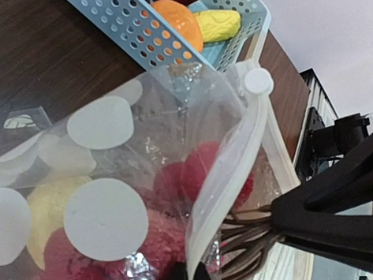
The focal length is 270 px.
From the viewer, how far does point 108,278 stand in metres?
0.08

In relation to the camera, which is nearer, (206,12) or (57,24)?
(57,24)

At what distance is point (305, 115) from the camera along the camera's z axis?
1.791 feet

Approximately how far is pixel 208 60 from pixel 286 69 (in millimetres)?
255

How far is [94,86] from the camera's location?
0.26m

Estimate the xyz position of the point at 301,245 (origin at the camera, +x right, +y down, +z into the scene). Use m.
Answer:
(0.051, 0.047, 0.104)

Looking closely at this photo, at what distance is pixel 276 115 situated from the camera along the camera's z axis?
0.47 metres

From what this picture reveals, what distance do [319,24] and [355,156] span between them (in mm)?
555

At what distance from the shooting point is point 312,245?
0.10 meters

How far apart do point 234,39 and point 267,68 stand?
13.3cm

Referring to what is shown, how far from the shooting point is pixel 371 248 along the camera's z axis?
0.255 ft

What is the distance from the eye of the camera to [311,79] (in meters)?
0.63

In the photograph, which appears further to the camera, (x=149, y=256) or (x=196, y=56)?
(x=196, y=56)

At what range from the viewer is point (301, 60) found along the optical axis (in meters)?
0.62

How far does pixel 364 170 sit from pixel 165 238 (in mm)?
94

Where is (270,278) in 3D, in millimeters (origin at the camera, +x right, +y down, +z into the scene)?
(132, 216, 364)

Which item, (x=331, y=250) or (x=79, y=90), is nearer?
(x=331, y=250)
